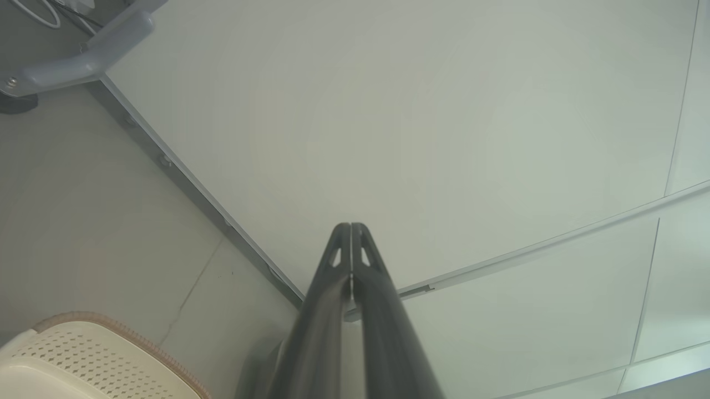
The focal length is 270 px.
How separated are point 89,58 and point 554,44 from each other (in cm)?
94.1

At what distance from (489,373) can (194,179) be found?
1517 mm

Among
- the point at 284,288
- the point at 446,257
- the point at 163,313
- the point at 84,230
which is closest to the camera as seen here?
the point at 84,230

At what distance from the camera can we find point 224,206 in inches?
28.97

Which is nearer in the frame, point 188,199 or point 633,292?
point 188,199

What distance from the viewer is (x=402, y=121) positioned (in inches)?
24.54

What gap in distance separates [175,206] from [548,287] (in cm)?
124.6

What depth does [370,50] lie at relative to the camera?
538mm

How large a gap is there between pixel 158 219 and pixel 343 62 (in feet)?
1.82

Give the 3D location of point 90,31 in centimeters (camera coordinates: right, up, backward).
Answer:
(-66.3, 45.4, -62.5)

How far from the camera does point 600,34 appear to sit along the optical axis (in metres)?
0.53

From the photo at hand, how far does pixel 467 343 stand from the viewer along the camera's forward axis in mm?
1162

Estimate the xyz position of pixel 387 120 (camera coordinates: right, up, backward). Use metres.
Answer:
(0.072, 0.211, -0.620)

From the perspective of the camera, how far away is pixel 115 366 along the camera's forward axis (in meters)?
0.37

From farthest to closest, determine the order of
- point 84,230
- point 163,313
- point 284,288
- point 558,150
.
point 284,288 > point 558,150 > point 163,313 > point 84,230

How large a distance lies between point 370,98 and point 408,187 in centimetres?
25.1

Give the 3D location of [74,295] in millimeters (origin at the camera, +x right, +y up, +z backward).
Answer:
(-468, -138, -424)

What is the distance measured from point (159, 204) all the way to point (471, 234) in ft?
2.82

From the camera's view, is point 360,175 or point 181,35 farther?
point 360,175

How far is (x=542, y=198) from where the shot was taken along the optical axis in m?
0.76

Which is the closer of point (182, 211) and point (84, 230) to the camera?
point (84, 230)

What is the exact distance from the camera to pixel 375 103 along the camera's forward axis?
0.60m

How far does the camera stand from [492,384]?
1.38m
